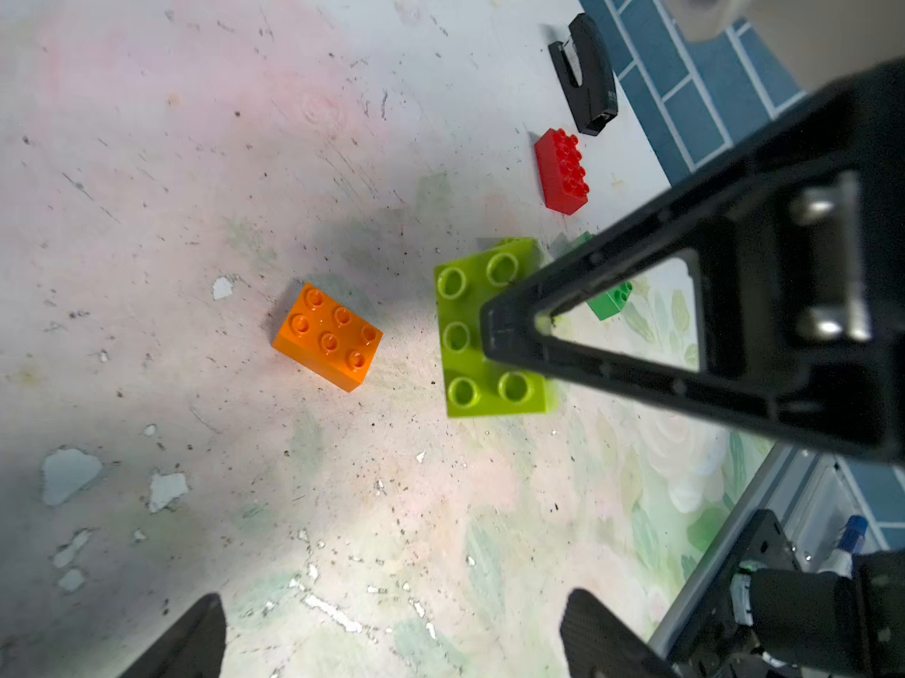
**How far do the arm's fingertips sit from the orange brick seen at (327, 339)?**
0.12 m

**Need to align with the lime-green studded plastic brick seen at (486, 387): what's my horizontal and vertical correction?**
0.03 m to the right, then 0.03 m up

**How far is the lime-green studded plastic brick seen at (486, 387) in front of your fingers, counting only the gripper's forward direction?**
0.04 m

